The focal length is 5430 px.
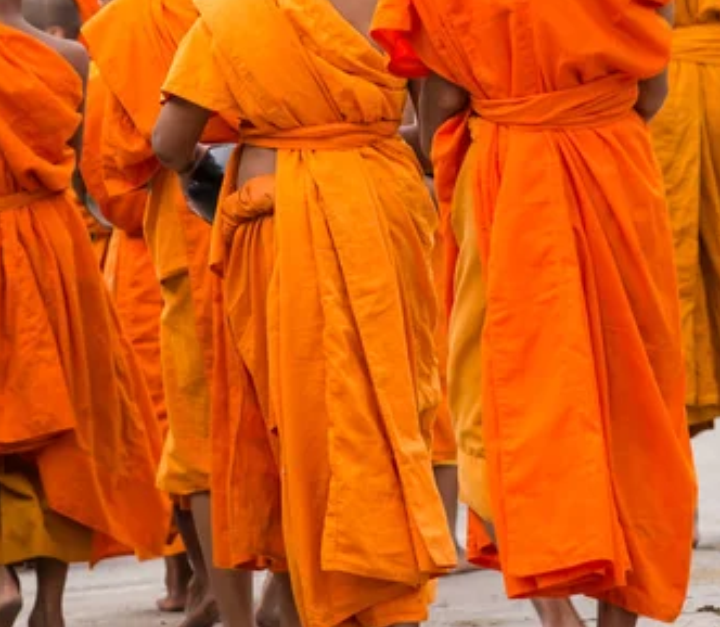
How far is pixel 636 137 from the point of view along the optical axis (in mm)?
9878

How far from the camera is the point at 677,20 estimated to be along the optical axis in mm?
14580

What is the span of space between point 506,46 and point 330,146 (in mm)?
1133

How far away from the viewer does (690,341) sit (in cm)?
1447

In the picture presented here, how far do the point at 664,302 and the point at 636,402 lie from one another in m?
0.27

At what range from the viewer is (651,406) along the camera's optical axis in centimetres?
956

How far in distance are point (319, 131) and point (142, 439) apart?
10.2 feet

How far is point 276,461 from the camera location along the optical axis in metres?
11.1

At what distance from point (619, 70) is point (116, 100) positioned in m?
3.01

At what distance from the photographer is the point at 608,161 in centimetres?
971

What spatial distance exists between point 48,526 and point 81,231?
0.80 m

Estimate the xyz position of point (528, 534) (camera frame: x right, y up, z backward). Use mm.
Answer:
(291, -383, -9414)

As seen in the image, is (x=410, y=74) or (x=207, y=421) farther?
(x=207, y=421)

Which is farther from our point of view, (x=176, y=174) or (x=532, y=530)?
(x=176, y=174)

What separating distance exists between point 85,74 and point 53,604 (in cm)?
144

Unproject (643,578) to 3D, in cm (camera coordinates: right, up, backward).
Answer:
(49, -46, -949)

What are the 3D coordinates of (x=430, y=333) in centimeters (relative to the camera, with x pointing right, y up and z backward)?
(14, -4, -1105)

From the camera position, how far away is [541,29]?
9.62 meters

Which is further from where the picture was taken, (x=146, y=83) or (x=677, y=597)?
(x=146, y=83)

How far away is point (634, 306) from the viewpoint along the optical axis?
31.9ft

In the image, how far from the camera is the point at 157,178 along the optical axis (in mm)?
12619
